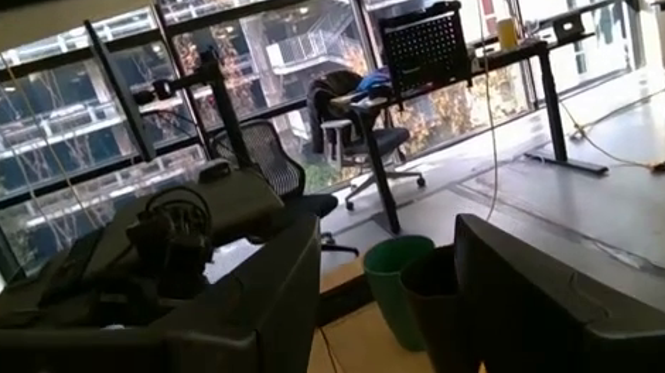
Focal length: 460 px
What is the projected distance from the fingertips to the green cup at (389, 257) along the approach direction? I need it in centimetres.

34.4 centimetres

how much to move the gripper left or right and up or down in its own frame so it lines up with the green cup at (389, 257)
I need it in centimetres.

right 3.3 centimetres and down 23.3 centimetres

